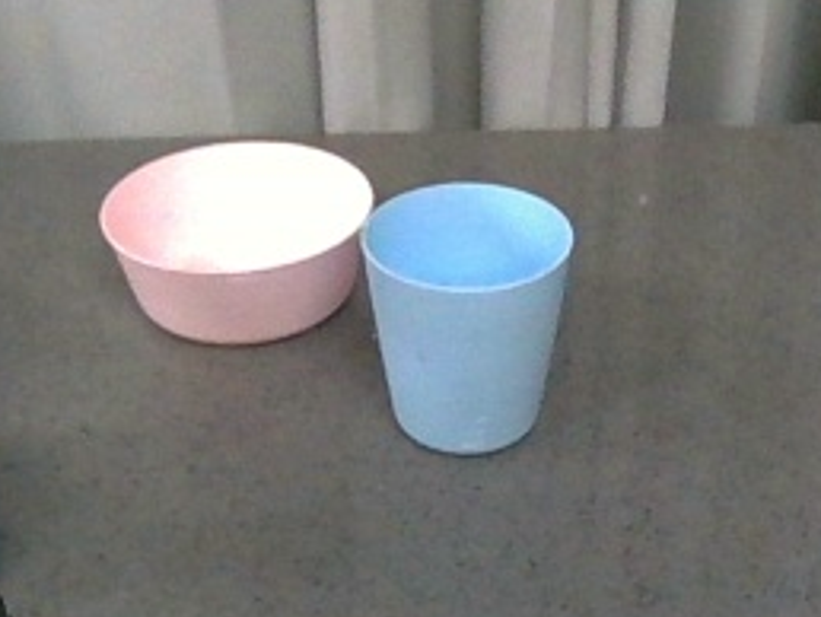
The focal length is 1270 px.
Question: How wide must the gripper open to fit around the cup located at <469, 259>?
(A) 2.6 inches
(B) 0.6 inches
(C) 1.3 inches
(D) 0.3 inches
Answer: A

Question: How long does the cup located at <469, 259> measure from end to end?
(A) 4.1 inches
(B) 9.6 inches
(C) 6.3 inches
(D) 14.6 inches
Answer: A

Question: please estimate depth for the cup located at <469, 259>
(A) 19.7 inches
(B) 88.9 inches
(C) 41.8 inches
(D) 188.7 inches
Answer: A

